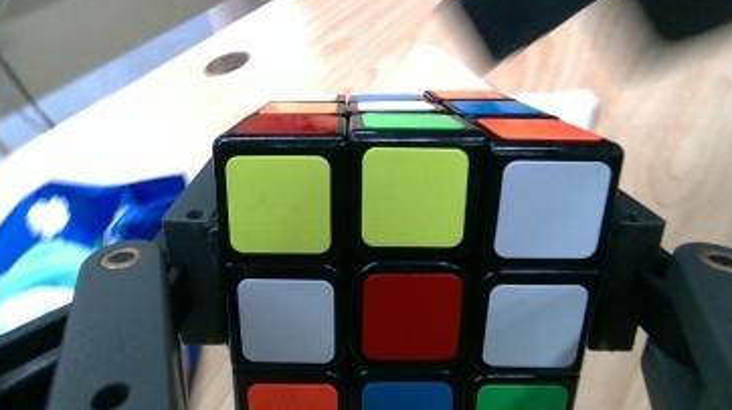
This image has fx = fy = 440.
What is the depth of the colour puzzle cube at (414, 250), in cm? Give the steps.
Physical span ~ 6.0 cm
Opposite edges: (221, 250), (603, 250)
Span in pixels = 603 - 221 = 382 px
Distance = focal length * physical span / span in pixels = 440 * 6.0 / 382 = 6.9 cm
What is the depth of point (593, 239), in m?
0.067
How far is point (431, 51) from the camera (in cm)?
37.6
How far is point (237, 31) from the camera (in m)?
0.513
